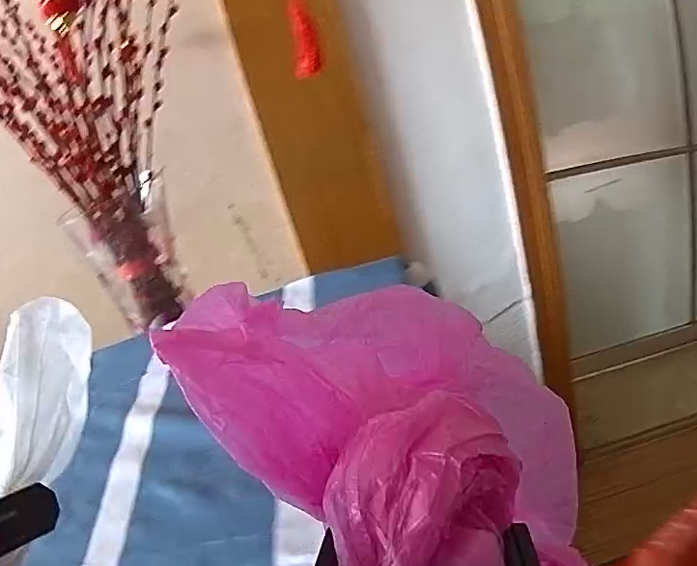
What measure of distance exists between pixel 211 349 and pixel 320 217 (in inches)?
32.00

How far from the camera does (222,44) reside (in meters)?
0.83

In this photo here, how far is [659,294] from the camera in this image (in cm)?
138.7

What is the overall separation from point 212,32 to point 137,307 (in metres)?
0.43

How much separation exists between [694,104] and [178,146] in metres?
1.10

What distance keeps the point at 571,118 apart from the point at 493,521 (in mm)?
1252

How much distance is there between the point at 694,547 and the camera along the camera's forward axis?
0.21 m

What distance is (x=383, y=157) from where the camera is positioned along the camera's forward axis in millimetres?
924

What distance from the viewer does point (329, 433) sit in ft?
0.40

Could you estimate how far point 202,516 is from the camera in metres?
0.32

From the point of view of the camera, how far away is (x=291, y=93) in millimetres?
855

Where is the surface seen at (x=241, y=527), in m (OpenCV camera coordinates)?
(-0.061, 0.130, 0.300)

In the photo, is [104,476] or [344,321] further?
[104,476]

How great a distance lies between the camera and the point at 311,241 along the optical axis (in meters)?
0.95

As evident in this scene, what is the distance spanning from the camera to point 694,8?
42.65 inches

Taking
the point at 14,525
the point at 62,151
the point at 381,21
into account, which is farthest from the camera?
the point at 381,21

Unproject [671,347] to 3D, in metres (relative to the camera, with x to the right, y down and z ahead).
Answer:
(0.867, 0.150, 1.436)

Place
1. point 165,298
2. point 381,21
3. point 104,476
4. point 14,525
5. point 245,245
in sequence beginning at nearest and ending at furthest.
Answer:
point 14,525 → point 104,476 → point 165,298 → point 381,21 → point 245,245

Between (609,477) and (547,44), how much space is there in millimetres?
938

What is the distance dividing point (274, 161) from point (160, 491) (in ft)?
2.07

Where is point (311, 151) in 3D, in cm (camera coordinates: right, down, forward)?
(-5.9, -20.1, 89.5)

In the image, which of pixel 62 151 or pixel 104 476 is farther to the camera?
pixel 62 151

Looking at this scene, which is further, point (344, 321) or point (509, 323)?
point (509, 323)
